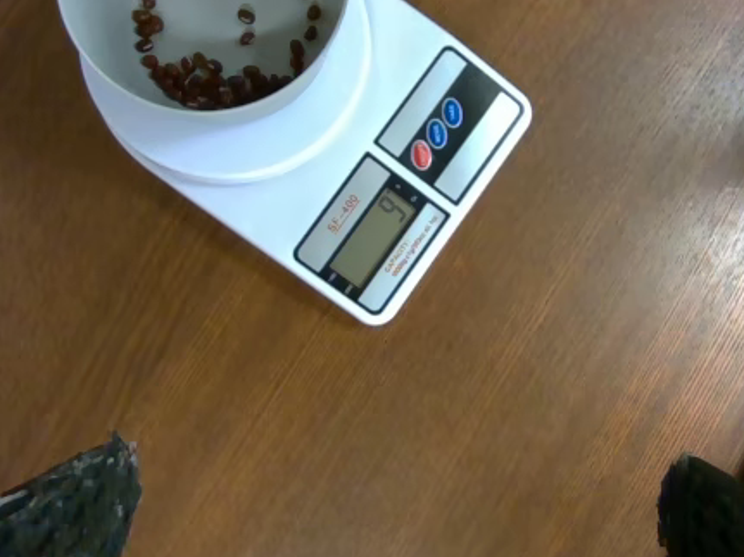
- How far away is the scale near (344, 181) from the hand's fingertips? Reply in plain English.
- The gap between the jaw tips and the scale near (344, 181) is about 0.219 meters.
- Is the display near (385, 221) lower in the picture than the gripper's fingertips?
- No.
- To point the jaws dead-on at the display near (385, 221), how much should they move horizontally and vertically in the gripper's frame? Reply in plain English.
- The alignment correction needed for the display near (385, 221) in gripper coordinates is 0.011 meters to the left and 0.029 meters down.
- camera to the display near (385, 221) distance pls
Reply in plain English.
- In this image, the depth of the display near (385, 221) is roughly 0.297 meters.
